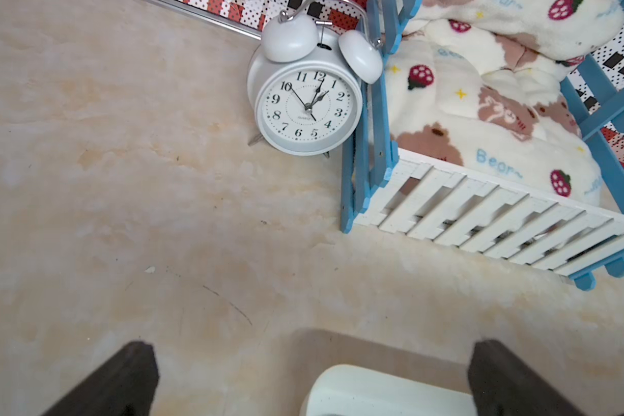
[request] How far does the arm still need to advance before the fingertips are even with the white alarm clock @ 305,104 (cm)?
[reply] The white alarm clock @ 305,104 lies ahead of the gripper tips, along the gripper axis, by 25.3 cm.
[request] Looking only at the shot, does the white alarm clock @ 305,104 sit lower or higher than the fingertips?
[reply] The white alarm clock @ 305,104 is higher in the shot.
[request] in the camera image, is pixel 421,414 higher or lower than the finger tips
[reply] Pixel 421,414 is lower in the camera image.
